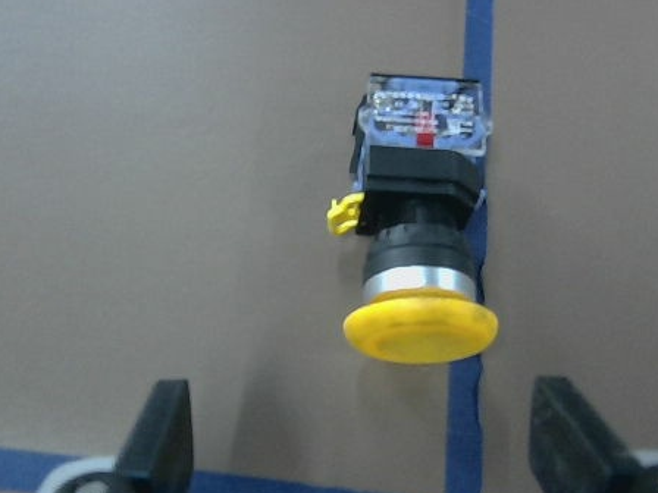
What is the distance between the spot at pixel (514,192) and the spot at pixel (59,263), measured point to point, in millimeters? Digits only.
139
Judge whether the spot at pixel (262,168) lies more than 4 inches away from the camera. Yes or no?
Yes.
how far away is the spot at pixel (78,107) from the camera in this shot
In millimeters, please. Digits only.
216
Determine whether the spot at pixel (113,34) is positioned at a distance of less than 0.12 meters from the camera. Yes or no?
No.
